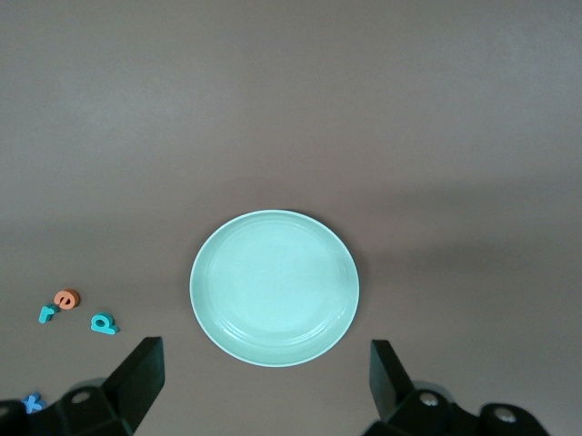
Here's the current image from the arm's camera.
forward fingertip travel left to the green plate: 26.6 centimeters.
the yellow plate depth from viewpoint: Yellow plate not found.
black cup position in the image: Not in the image.
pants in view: No.
